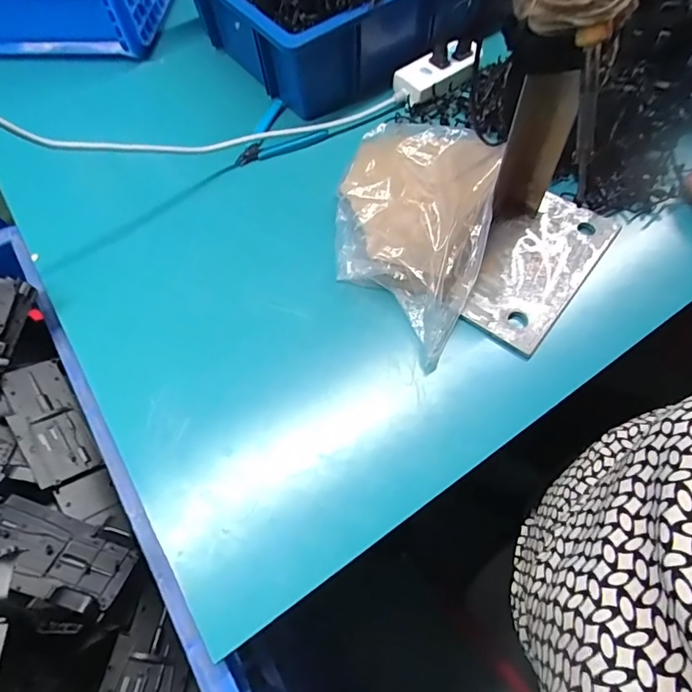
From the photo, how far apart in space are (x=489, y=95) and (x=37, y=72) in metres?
0.691

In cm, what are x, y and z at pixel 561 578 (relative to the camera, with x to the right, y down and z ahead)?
(14.3, 15.4, 30.8)

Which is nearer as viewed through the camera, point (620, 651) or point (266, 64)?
point (620, 651)

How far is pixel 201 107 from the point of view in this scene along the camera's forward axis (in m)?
0.777

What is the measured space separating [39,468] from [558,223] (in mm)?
579

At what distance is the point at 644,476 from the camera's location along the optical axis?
0.996 feet

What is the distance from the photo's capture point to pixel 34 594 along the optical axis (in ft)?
1.231

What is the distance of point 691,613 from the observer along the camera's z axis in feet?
0.703

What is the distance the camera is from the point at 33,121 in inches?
31.49

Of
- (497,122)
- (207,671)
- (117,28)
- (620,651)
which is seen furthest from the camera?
(117,28)

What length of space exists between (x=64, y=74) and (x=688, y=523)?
3.115 feet

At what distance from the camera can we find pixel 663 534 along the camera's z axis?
252 mm

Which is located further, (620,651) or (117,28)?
(117,28)

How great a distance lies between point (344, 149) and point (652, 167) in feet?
1.158

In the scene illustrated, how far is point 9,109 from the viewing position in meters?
0.779

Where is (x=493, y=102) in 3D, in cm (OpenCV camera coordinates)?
(18.3, -30.1, 57.5)

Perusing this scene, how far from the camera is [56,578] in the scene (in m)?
0.388

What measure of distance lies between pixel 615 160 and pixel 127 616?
689mm

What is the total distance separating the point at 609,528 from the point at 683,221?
387mm

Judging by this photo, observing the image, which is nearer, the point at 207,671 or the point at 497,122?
the point at 207,671

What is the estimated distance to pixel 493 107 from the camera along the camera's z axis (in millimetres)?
577

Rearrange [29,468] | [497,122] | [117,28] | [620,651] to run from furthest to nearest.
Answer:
[117,28] → [497,122] → [29,468] → [620,651]

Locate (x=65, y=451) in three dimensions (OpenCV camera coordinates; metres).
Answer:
(-0.275, 0.103, 0.457)
